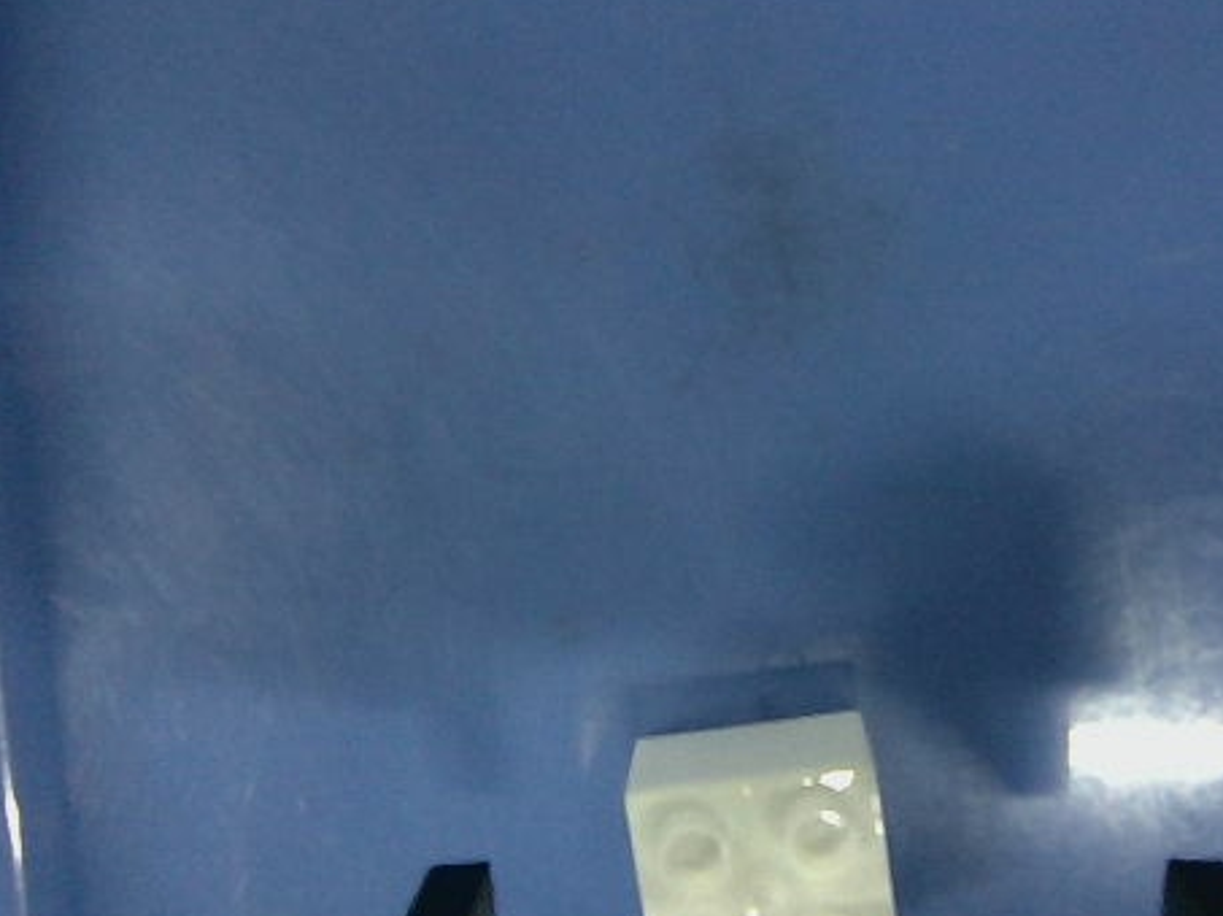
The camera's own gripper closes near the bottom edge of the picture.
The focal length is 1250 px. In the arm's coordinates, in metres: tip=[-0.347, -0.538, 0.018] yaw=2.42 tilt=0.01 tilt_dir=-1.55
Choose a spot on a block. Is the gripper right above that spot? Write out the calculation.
Block: pixel (759, 836)
Going straight down, the gripper lands at: (835, 887)
Error right in the picture ≈ -0.009 m
Error up in the picture ≈ 0.007 m
Picture right, in the arm's axes = (cos(yaw), sin(yaw)) = (cos(2.42), sin(2.42)) = (-0.751, 0.661)
Picture up, in the arm's axes = (-sin(yaw), cos(yaw)) = (-0.661, -0.751)
Move = error right × picture right + error up × picture up = -0.009 × (-0.751, 0.661) + 0.007 × (-0.661, -0.751) = (0.002, -0.011) m
Goal = tip + move = (-0.347, -0.538) + (0.002, -0.011) = (-0.345, -0.549) m
Length of the move = √(0.002² + (-0.011)²) = 0.011 m
Lined up (within 0.02 m)? 0.011 < 0.02, so yes
